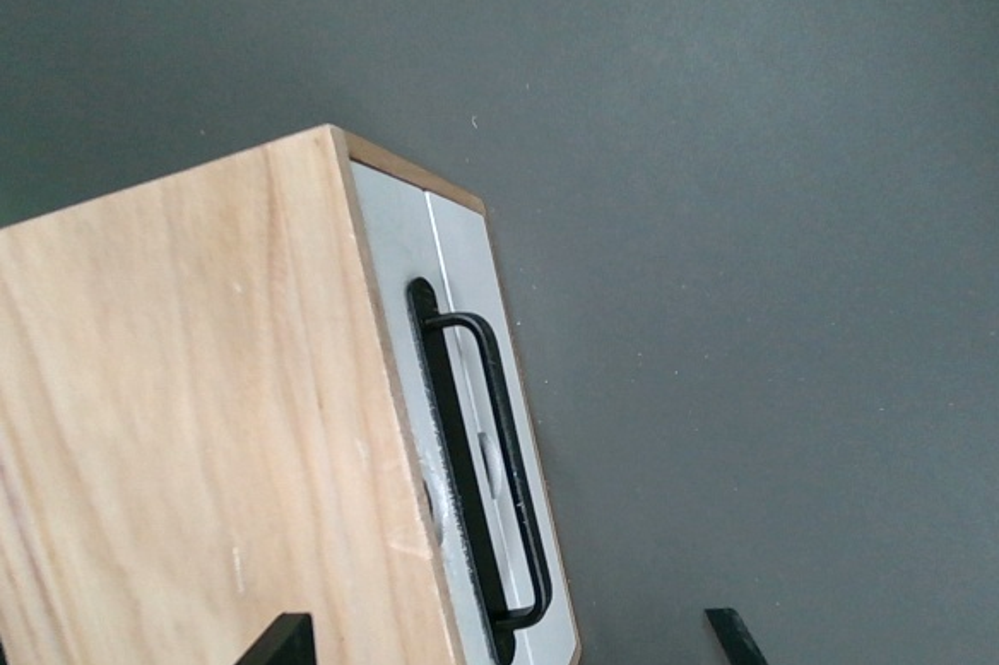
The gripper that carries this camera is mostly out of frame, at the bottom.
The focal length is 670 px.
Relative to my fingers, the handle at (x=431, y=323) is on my left.
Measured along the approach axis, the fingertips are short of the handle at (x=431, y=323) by 17.0 centimetres.
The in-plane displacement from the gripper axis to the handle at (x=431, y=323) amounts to 4.9 centimetres left and 8.7 centimetres up.
